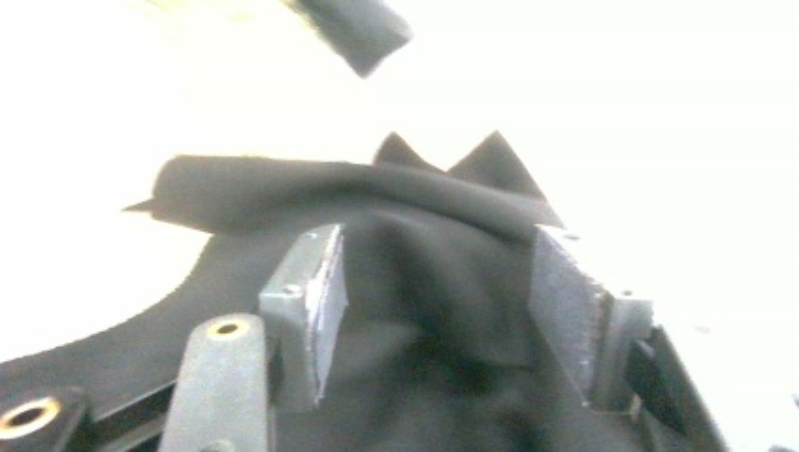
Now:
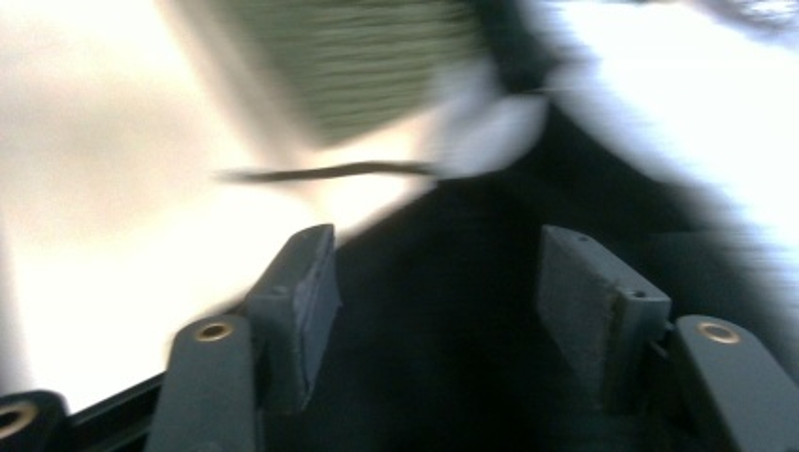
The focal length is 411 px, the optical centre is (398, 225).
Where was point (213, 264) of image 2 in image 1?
[143, 286]
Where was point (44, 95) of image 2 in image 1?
out of view
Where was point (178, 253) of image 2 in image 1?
[106, 282]
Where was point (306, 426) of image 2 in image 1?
hidden
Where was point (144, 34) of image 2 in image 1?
[40, 74]
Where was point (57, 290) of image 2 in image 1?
out of view
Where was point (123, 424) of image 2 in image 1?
on the gripper
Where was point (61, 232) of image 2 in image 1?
out of view
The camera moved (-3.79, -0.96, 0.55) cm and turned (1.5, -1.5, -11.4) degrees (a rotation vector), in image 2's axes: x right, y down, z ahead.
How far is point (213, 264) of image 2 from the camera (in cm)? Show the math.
Match in image 1: (143, 286)
Lens distortion: small
Without the rotation = (143, 286) rotated by (-1.5, 1.5, 11.4) degrees = (149, 246)
Disparity in x = 149 − 213 = -64 px
Pixels from centre = 149 − 398 = -249 px
Depth = (focal length × move right − pixels from centre × move ahead) / disparity = (411 × (-3.79) − (-249) × 0.55) / (-64) = (-1557.69 − (-136.95)) / (-64) = -1420.74 / (-64) = 22.2 cm
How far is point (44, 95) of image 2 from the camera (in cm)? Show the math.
Match in image 1: out of view, so can't triangulate
Estimated depth ≈ 26.1 cm
